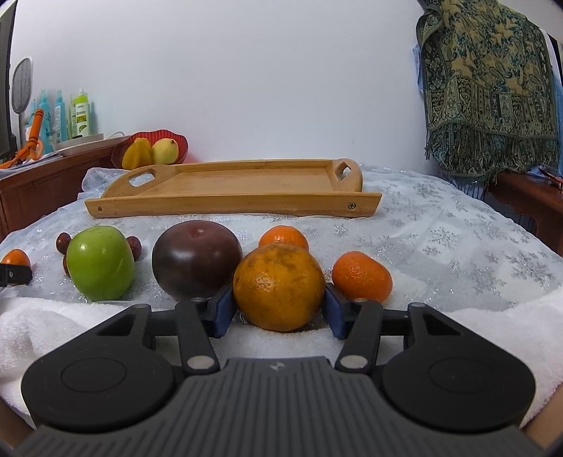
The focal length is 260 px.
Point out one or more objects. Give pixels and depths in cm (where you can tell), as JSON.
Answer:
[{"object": "dark purple fruit", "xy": [197, 258], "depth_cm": 15.4}, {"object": "green apple", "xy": [100, 266], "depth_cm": 15.0}, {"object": "patterned cloth", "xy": [489, 87]}, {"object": "white towel", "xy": [42, 323]}, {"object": "empty wooden tray", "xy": [232, 190]}]

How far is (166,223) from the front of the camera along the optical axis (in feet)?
0.891

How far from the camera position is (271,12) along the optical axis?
589 millimetres

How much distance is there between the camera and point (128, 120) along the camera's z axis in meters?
0.746

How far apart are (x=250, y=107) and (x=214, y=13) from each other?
351 millimetres

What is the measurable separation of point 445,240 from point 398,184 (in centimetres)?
20.8

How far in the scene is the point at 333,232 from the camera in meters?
0.240

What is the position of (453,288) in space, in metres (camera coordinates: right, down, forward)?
(0.129, 0.047, 0.159)

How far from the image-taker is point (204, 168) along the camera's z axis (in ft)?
1.700

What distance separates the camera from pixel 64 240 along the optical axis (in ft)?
0.720

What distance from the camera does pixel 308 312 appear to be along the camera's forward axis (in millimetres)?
117

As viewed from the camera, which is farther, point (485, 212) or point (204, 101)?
point (204, 101)

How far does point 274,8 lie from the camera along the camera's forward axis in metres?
0.582

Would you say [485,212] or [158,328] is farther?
[485,212]

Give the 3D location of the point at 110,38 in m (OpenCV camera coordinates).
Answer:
(-0.616, -0.681, 0.624)

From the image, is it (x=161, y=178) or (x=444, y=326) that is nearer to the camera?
(x=444, y=326)

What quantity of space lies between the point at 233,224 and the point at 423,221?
0.674ft

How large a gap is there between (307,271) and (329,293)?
1.5cm
